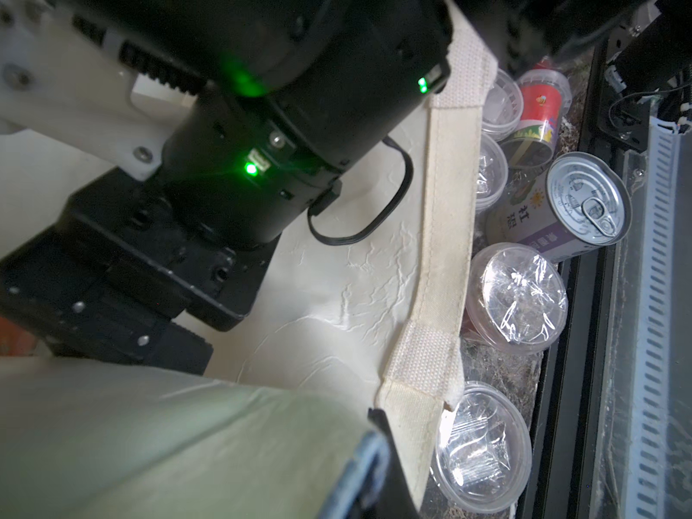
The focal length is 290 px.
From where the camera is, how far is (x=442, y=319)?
159 mm

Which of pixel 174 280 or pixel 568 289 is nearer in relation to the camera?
pixel 174 280

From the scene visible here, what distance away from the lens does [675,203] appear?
12.77 inches

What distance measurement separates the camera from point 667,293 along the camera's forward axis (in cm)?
29.1

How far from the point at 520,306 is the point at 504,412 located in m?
0.069

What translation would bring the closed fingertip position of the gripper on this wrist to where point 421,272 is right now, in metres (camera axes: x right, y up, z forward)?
(0.039, 0.043, 0.073)

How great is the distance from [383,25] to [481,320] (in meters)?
0.184

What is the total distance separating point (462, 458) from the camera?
0.177 metres

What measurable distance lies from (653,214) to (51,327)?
19.96 inches

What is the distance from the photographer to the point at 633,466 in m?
0.242

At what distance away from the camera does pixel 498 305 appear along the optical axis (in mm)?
202

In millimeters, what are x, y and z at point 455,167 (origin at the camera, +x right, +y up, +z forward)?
(65, 51, 167)

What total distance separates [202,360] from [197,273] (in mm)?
36

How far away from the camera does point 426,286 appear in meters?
0.166

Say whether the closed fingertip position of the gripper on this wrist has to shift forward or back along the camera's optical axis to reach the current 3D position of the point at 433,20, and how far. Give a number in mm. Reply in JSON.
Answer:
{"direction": "back", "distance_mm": 19}

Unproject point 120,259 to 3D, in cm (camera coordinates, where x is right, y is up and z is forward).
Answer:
(-7.5, 0.0, 10.2)

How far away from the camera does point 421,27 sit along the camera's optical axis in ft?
0.247

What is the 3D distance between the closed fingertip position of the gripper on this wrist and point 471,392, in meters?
0.124

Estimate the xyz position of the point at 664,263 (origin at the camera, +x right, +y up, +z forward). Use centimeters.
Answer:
(35.6, -0.4, 30.1)

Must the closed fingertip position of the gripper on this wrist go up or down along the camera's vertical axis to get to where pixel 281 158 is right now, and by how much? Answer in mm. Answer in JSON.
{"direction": "up", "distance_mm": 83}

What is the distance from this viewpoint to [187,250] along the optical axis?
0.116 meters

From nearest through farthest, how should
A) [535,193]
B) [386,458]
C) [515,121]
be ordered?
[386,458] < [535,193] < [515,121]

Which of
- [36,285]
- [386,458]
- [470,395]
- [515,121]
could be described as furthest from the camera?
[515,121]

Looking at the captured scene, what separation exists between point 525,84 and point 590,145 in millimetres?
146

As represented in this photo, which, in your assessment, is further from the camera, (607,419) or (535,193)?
(607,419)

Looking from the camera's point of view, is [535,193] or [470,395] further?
[535,193]

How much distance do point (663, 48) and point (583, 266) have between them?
25.0 cm
